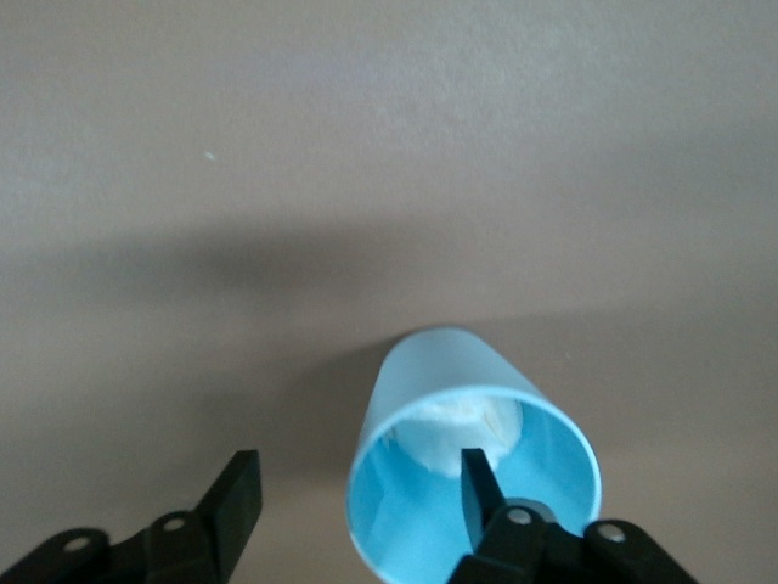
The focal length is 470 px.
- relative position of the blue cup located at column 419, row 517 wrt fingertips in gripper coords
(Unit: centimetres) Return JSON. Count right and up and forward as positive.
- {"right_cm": 2.2, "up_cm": -2.7, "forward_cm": 1.2}
